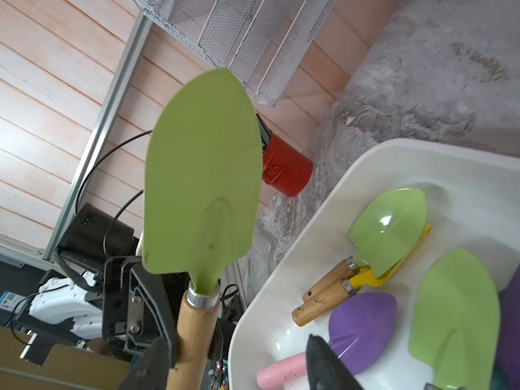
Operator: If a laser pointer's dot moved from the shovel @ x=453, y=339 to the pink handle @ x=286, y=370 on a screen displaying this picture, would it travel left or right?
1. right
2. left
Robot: 2
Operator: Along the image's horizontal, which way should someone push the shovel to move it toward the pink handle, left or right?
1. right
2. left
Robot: 2
